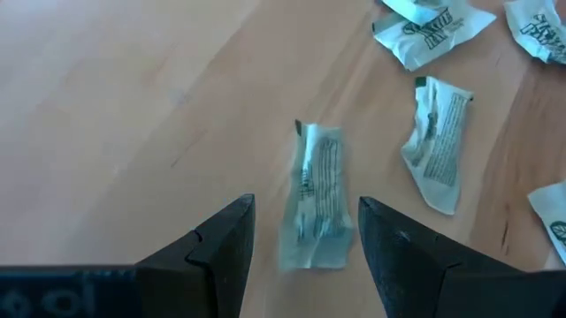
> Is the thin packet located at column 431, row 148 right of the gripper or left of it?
right
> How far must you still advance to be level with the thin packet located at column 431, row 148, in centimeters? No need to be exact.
3 cm
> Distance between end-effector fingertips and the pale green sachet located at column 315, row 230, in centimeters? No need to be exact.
1 cm
